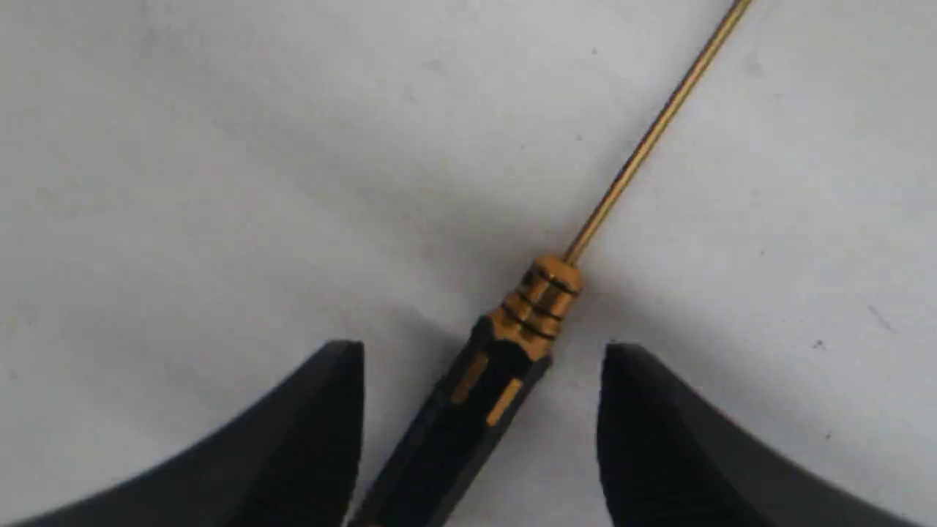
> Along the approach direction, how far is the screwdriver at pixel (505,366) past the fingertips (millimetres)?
18 millimetres
